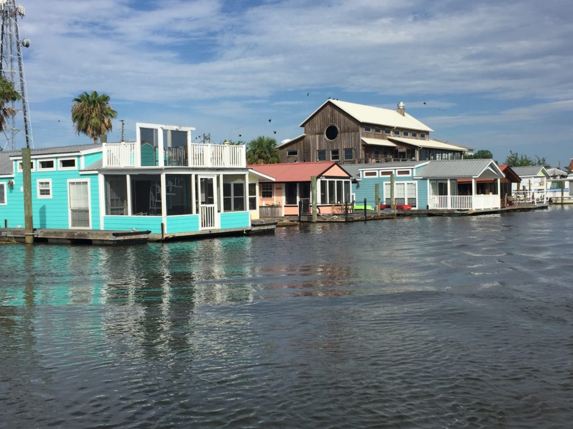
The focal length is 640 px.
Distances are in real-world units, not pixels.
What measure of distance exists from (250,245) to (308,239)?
3.93m

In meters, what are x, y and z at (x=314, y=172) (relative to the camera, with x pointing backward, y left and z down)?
(-46.41, -2.05, -3.02)

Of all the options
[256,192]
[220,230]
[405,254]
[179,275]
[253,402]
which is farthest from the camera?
[256,192]

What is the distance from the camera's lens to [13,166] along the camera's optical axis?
35000 mm

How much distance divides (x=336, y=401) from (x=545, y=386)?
2788mm

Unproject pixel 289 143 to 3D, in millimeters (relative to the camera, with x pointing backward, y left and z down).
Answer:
(-73438, -353, -8175)

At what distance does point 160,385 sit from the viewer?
8664 mm

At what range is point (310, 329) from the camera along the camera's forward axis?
457 inches

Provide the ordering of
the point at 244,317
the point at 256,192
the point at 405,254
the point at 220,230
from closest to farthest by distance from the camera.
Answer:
1. the point at 244,317
2. the point at 405,254
3. the point at 220,230
4. the point at 256,192

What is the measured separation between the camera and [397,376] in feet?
29.0

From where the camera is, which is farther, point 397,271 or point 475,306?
point 397,271

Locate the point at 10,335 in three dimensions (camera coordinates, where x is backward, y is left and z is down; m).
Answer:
(-11.46, 4.93, 2.17)

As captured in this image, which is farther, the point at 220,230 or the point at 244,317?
the point at 220,230

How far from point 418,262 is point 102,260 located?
10.9 m

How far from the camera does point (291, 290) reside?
15734 mm

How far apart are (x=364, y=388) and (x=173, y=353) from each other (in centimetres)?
332

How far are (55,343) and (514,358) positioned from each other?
7405 mm

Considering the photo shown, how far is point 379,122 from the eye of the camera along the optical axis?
72.7 m

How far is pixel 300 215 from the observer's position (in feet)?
149

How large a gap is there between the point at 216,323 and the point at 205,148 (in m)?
19.3

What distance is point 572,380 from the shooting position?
856 cm

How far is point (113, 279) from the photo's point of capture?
17938 millimetres

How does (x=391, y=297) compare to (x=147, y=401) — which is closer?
(x=147, y=401)
